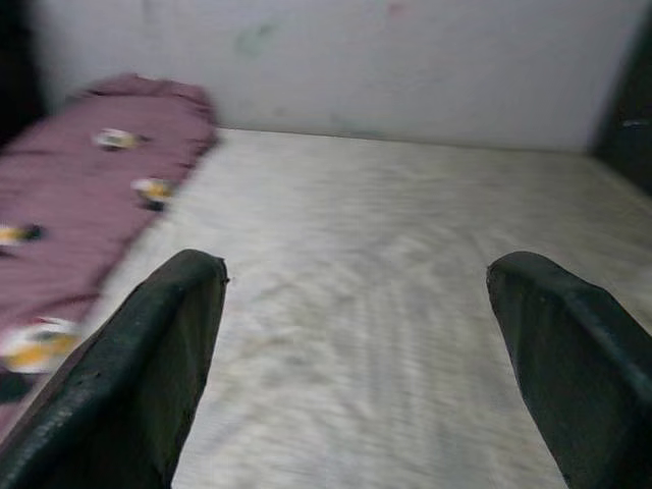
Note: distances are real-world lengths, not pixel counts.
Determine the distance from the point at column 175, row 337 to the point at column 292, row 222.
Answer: 814 mm
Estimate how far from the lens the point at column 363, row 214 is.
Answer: 929 mm
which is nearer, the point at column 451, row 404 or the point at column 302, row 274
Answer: The point at column 451, row 404
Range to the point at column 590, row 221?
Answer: 967 mm
